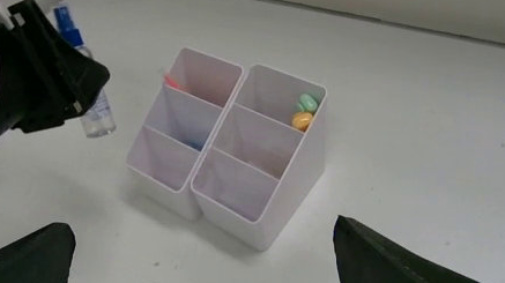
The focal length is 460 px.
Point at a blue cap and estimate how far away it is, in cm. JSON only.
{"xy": [60, 14], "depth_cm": 42.5}
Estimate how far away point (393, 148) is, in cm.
56.5
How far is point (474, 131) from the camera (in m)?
0.557
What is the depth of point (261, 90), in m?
0.526
